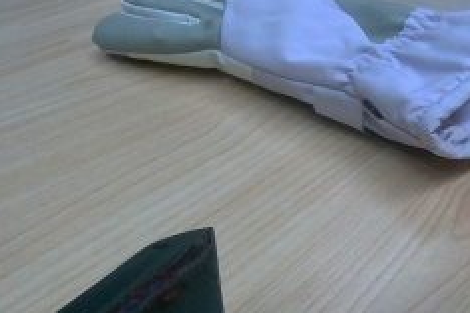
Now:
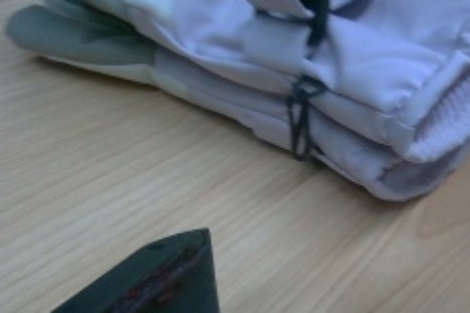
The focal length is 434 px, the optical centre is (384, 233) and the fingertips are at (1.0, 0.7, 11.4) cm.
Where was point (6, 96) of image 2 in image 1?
[82, 97]
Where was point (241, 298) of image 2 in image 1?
[280, 298]
